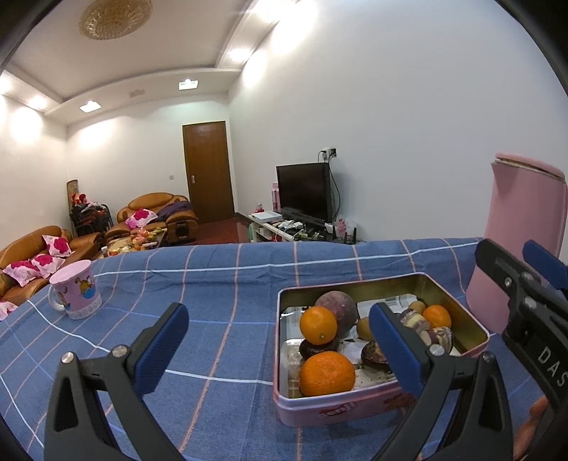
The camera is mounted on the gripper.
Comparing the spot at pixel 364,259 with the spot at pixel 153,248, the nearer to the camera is the spot at pixel 364,259.
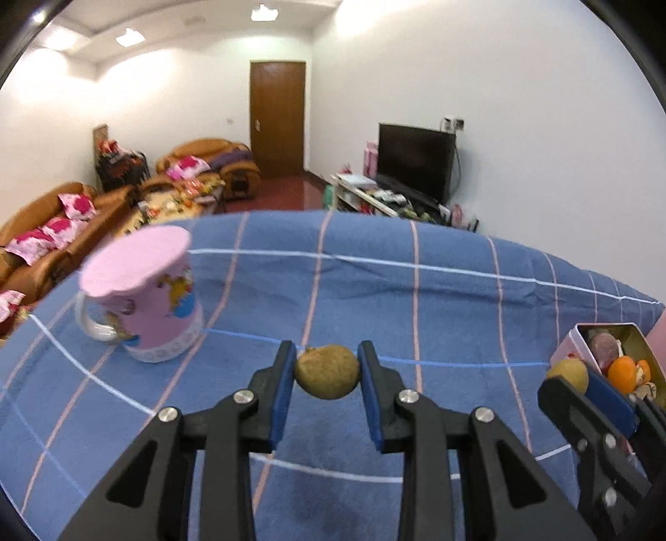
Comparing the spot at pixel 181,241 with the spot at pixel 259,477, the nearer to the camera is the spot at pixel 259,477.
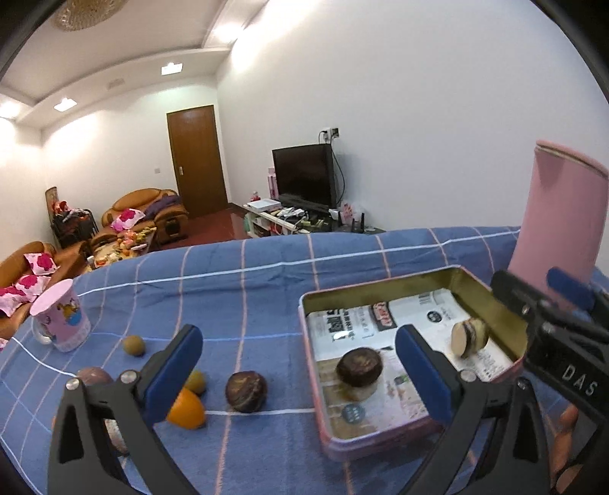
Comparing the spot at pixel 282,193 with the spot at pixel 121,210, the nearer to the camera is the spot at pixel 282,193.
